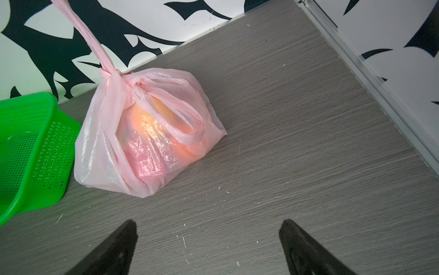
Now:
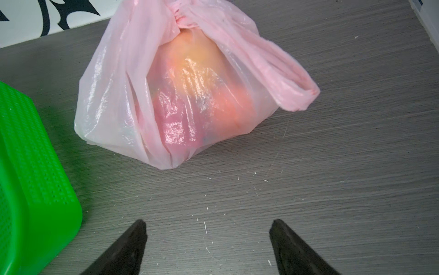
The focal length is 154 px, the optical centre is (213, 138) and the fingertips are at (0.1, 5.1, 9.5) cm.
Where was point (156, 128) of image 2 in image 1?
[129, 167]
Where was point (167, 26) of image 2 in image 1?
[127, 97]
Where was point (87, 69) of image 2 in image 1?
[79, 133]
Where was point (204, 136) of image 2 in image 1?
[167, 166]
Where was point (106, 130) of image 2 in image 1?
[96, 175]
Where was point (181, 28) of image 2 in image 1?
[137, 98]
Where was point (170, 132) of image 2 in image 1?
[141, 167]
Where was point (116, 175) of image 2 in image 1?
[111, 209]
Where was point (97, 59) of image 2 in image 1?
[85, 125]
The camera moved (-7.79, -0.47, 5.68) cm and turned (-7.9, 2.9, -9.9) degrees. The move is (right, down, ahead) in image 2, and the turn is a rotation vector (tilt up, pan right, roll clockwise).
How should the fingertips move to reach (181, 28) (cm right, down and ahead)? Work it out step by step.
Same point in image 1: (137, 98)
Lens distortion: small
Corrected for the turn = (137, 98) rotated by (7.9, -2.9, 9.9) degrees = (133, 58)
Shift in x = 133 - 181 = -48 px
Pixels from centre = 133 - 213 = -80 px
Depth = (focal length * move right - pixels from centre * move ahead) / shift = (154 * (-7.79) - (-80) * 5.68) / (-48) = (-1199.66 - (-454.4)) / (-48) = -745.26 / (-48) = 15.5 cm
Right of the camera: about -3.2 cm
Down from the camera: about -10.3 cm
Offset = (right, down, depth) - fingertips = (-3.2, -10.3, 15.5) - (0.1, 5.1, 9.5) = (-3.3, -15.4, 6.0) cm
Between the fingers? no
